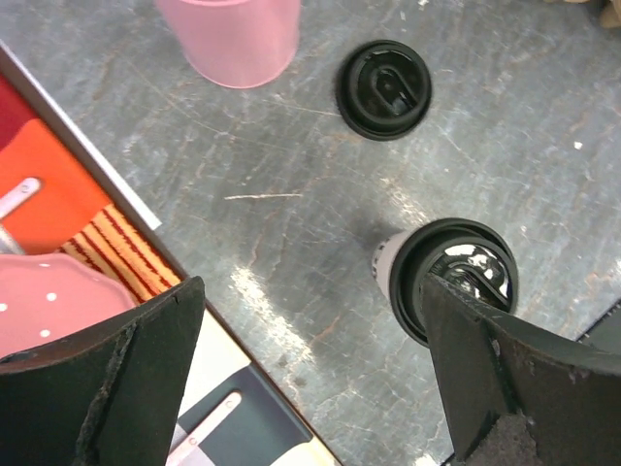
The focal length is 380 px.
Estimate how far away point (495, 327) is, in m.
0.090
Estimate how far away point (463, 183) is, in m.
0.361
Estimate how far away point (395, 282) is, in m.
0.249
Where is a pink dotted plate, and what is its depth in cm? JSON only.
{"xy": [52, 296], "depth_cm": 32.3}
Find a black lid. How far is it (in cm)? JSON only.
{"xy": [384, 80], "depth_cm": 33.2}
